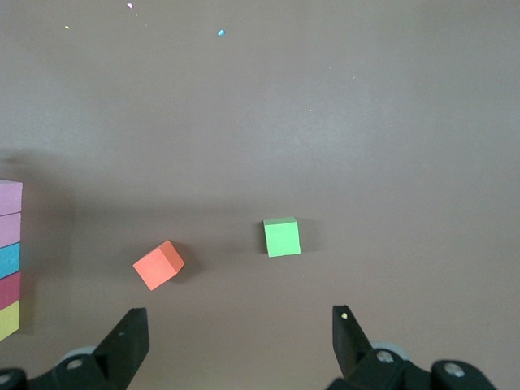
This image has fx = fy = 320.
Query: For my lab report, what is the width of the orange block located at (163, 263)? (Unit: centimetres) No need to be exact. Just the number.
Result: 8
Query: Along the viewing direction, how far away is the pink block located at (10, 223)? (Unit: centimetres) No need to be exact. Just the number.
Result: 60
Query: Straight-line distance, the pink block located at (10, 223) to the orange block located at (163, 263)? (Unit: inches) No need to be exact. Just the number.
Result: 12
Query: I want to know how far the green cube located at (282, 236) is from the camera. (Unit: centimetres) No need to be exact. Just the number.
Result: 56
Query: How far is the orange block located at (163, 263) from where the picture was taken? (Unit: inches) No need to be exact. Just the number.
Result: 23
